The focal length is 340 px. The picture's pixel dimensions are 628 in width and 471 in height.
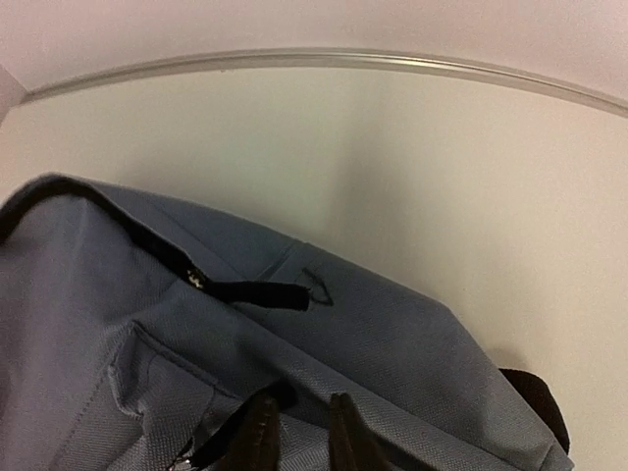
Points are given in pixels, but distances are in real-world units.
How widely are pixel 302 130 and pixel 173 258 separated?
16.2 cm

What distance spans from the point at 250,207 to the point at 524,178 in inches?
8.27

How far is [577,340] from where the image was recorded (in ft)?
0.559

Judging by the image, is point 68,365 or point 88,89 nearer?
point 68,365

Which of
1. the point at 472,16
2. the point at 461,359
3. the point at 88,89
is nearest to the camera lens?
the point at 461,359

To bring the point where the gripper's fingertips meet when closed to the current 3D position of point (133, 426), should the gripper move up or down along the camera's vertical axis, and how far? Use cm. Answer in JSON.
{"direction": "down", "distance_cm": 2.3}

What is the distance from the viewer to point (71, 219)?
157 mm

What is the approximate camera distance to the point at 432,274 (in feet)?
0.680

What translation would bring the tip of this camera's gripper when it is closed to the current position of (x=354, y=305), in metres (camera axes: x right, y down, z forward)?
(0.019, -0.020, 0.056)

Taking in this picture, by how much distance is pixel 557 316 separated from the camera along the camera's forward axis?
0.589ft

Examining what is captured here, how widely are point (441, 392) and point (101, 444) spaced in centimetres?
14.6

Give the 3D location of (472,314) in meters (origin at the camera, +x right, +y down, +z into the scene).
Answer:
(0.104, 0.049, 0.193)

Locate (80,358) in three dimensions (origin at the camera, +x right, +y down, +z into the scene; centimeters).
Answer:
(-10.1, 5.4, 12.1)

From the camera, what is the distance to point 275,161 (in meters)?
0.259

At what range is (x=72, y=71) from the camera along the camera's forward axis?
40.1 centimetres

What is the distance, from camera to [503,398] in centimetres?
12.2

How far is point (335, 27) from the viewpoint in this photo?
295 millimetres

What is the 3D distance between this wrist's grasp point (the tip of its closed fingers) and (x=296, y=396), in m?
0.033

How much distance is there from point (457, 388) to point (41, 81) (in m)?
0.702

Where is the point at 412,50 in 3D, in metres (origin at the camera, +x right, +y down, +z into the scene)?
(0.107, -0.188, 0.297)

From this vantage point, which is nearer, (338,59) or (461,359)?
(461,359)

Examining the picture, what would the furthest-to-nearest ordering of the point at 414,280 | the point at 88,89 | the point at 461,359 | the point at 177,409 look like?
the point at 88,89
the point at 414,280
the point at 461,359
the point at 177,409

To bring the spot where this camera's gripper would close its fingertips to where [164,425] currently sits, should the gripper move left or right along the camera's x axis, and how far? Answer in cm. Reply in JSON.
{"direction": "left", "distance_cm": 5.6}

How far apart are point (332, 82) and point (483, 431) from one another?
282mm

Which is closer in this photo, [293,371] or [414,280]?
[293,371]

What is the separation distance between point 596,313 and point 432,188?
0.506 ft

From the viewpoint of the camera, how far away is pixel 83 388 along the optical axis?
113 mm
